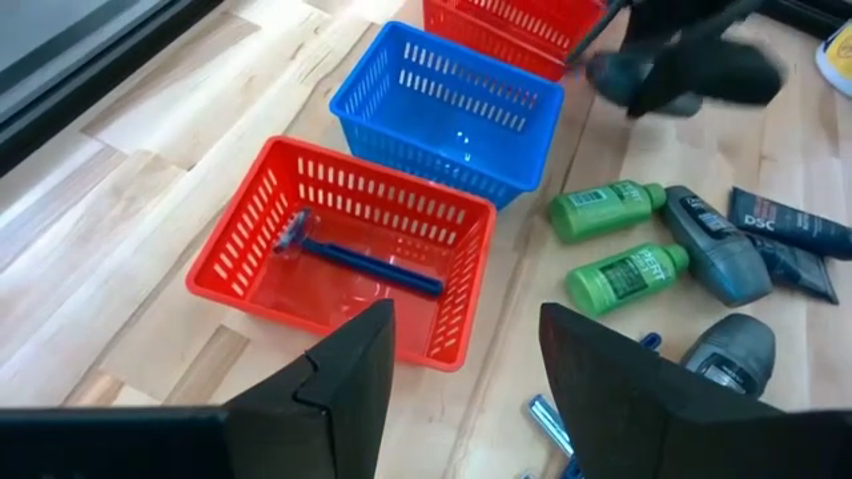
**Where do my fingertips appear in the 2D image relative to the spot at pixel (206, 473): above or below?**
above

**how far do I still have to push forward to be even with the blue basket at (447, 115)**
300 mm

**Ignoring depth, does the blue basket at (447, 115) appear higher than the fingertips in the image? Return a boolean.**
true

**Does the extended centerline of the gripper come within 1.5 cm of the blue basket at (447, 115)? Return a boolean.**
false

